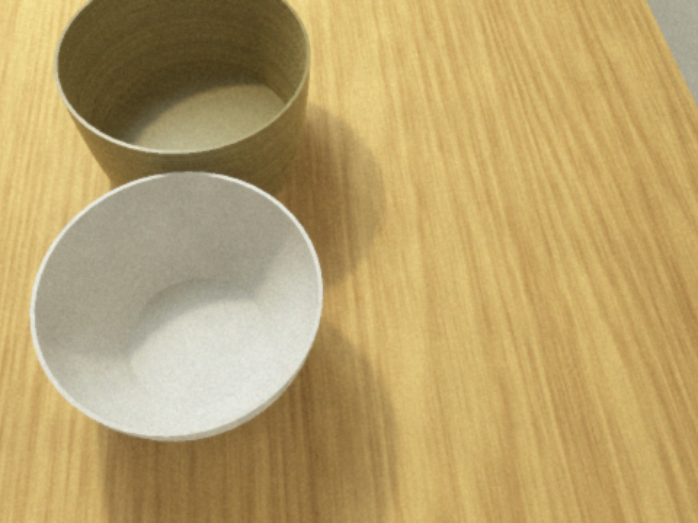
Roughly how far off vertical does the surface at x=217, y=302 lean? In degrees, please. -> About 90 deg
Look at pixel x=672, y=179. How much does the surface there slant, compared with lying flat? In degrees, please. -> About 0 deg
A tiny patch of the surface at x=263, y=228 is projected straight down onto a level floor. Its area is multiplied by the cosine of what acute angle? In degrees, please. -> About 74 deg
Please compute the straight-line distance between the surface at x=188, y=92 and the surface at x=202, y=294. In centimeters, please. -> About 20 cm
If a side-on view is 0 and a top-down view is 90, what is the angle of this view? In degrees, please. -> About 62 deg
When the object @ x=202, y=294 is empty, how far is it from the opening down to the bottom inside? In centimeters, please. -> About 8 cm
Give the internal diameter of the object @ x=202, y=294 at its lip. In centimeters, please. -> About 16 cm
